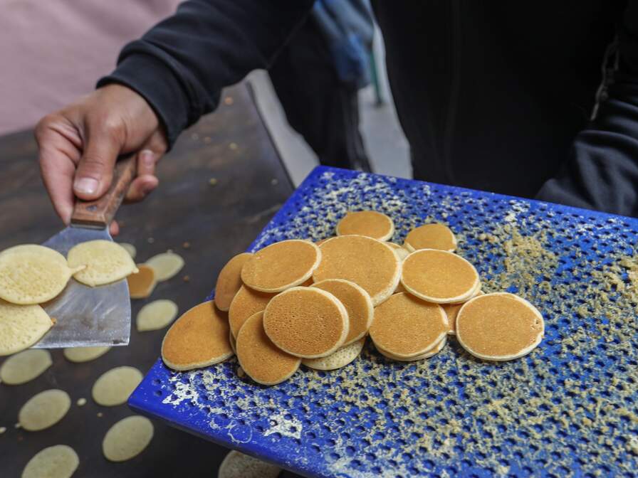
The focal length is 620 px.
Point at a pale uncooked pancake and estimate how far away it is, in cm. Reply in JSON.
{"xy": [28, 274], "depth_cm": 55.3}
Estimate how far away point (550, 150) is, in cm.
67.0
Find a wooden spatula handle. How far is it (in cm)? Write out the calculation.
Position in the image: (108, 200)
Endpoints: (82, 225), (134, 156)
Apparent size = √((134 − 82)² + (225 − 156)²) = 86 px
Real size ≈ 8.6 cm
Distance from the camera = focal length × real size / apparent size = 620 × 8.6 / 86 = 62.0 cm
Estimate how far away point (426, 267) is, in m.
0.46
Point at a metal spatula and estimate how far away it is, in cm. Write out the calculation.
Position in the image: (76, 297)
Endpoints: (68, 345), (124, 158)
Apparent size = √((124 − 68)² + (345 − 158)²) = 195 px
Real size ≈ 17.0 cm
Distance from the camera = focal length × real size / apparent size = 620 × 17.0 / 195 = 54.1 cm
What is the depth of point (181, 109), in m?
0.69
